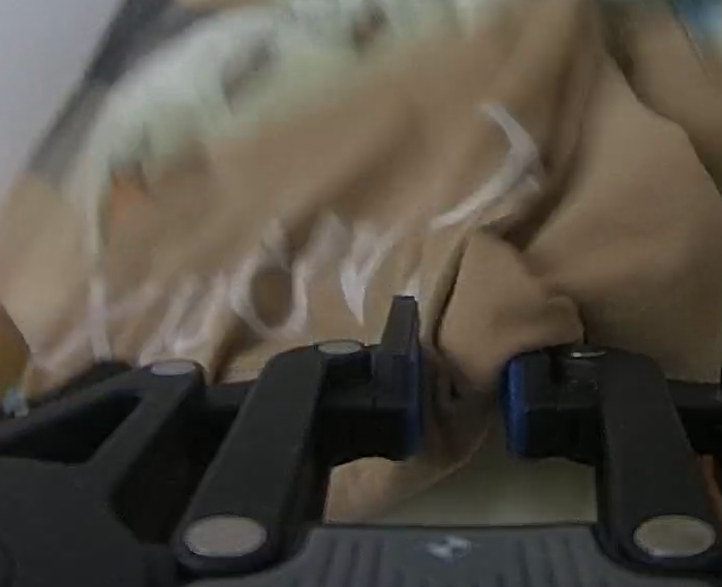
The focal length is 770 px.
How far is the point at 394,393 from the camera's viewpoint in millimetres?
100

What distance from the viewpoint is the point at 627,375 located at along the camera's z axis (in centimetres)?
9.3

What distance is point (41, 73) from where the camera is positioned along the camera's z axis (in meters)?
1.139

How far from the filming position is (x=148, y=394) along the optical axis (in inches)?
3.52

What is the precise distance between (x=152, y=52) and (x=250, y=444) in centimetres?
102.5

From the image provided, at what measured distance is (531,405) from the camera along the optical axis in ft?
0.310

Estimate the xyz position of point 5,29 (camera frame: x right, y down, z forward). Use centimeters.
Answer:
(-58.7, -39.4, 109.9)

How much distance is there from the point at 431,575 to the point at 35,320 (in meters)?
1.021

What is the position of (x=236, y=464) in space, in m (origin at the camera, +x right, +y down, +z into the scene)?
(-0.013, 0.017, 0.076)

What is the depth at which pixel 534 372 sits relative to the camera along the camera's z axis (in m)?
0.102

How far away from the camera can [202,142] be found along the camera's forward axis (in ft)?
1.122

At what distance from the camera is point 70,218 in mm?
996

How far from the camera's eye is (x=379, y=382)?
0.102m

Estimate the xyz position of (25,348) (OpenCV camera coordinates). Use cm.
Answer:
(-53.9, 10.8, 116.0)
